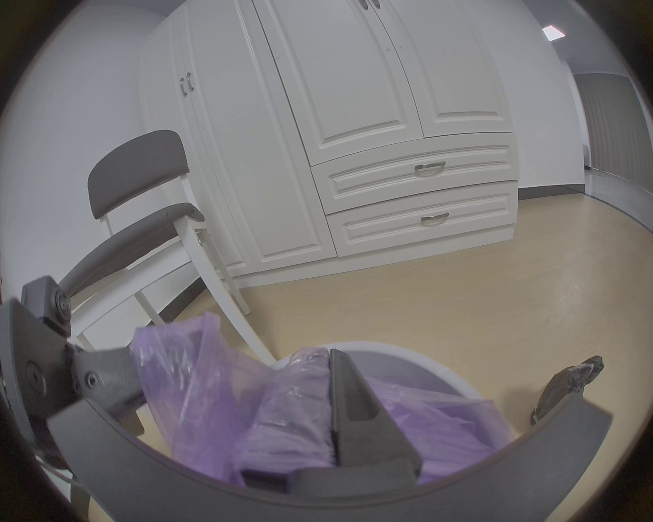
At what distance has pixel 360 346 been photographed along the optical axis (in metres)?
0.158

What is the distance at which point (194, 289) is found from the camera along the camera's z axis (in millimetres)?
1011

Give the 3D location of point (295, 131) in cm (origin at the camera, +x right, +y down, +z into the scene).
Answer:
(-10.7, -44.4, 51.4)

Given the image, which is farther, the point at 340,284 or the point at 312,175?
the point at 340,284

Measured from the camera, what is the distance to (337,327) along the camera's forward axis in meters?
0.501

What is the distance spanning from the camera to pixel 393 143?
1.595 ft

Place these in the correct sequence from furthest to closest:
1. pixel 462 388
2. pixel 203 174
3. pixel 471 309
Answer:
pixel 203 174 → pixel 471 309 → pixel 462 388

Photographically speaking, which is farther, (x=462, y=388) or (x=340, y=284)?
(x=340, y=284)

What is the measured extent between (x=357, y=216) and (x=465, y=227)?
425 mm

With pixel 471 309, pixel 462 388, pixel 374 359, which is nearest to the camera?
pixel 462 388

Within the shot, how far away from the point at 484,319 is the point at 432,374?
0.391 meters

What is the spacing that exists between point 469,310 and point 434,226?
337mm

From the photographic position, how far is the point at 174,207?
210 millimetres

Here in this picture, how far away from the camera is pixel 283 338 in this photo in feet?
1.700

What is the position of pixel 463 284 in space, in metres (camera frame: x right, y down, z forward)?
(0.432, 0.072, 0.470)

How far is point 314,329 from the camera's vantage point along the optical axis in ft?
1.710

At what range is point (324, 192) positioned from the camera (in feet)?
1.976

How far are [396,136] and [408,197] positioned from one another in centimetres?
21.1

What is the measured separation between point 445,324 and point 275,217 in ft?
2.225

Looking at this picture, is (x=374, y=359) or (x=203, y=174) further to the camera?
(x=203, y=174)

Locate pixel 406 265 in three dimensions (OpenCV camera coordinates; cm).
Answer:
(31.9, 1.5, 66.7)

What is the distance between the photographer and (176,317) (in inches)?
32.76

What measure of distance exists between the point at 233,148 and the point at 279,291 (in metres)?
0.638
